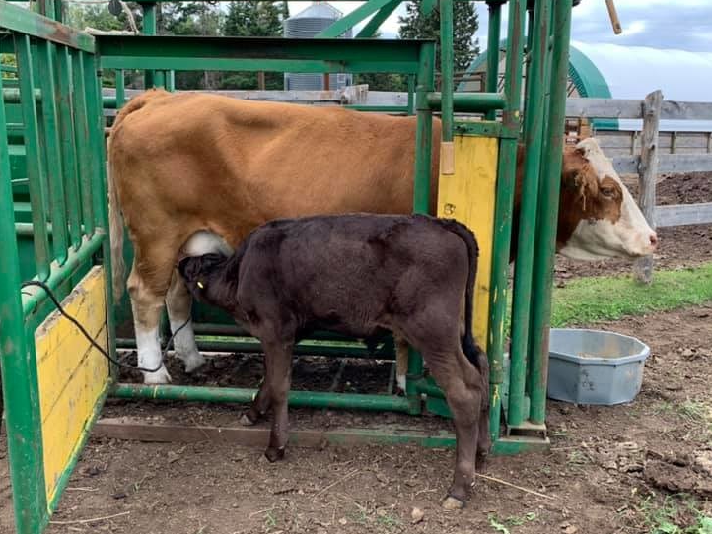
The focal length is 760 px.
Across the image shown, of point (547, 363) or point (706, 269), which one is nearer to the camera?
point (547, 363)

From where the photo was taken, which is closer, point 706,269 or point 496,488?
point 496,488

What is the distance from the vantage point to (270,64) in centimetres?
412

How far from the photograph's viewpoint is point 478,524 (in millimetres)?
3544

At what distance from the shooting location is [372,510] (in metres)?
3.65

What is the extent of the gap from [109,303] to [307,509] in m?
1.65

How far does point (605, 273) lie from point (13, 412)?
7.11 m

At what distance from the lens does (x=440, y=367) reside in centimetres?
372

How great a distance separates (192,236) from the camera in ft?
15.6

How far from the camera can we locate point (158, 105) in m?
4.74

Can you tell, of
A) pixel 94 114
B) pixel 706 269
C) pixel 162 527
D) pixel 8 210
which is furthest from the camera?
pixel 706 269

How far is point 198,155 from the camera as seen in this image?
15.0ft

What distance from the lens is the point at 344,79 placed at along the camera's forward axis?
22.8 metres

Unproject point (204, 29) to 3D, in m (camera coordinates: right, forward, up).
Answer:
(-8.12, 40.77, 12.77)

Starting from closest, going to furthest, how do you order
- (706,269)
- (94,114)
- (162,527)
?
(162,527)
(94,114)
(706,269)

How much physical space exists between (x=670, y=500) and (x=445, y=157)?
1989 millimetres

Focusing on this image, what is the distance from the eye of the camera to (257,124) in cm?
467

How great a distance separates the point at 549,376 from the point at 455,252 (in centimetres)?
169

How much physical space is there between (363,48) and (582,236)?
77.7 inches

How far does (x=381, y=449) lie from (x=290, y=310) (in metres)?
0.96

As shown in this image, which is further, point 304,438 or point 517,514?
point 304,438

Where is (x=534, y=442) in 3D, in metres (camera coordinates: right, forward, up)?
(0.98, 4.18, -0.97)

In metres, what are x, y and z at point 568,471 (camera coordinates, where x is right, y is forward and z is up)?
(1.13, 4.02, -1.08)
